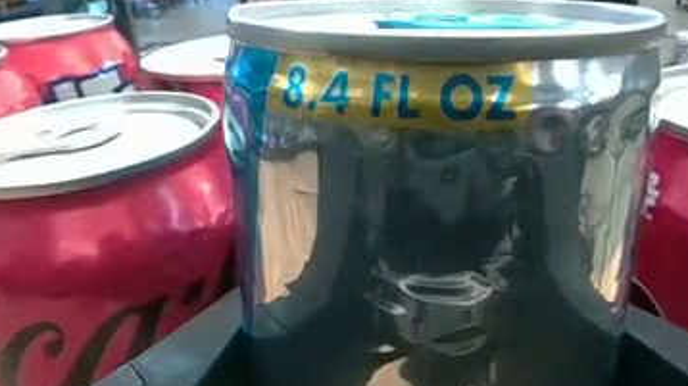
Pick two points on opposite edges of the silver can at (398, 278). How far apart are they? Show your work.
True span ≈ 4.7 cm
Edge pixels: (243, 278), (627, 278)
Span in the image = 627 - 243 = 384 px
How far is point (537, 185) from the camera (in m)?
0.06
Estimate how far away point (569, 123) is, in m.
0.06
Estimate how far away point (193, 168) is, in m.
0.12
